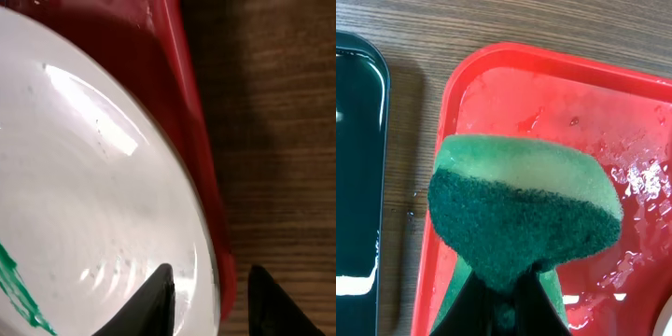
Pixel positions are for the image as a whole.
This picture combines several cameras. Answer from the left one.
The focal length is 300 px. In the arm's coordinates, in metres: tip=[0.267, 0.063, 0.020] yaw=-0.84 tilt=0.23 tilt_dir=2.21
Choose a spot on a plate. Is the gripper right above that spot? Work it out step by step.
Plate: pixel (55, 187)
Spot straight below the gripper: (229, 221)
Gap right in the picture ≈ -0.074 m
Gap up in the picture ≈ 0.010 m
Picture right, in the arm's axes = (cos(yaw), sin(yaw)) = (cos(-0.84), sin(-0.84)) = (0.667, -0.745)
Picture up, in the arm's axes = (-sin(yaw), cos(yaw)) = (0.745, 0.667)
Move = gap right × picture right + gap up × picture up = -0.074 × (0.667, -0.745) + 0.010 × (0.745, 0.667) = (-0.042, 0.062) m
Target = tip + move = (0.267, 0.063) + (-0.042, 0.062) = (0.225, 0.125) m
Distance to move = √((-0.042)² + 0.062²) = 0.075 m
Lined up (within 0.02 m)? 0.075 ≥ 0.02, so no
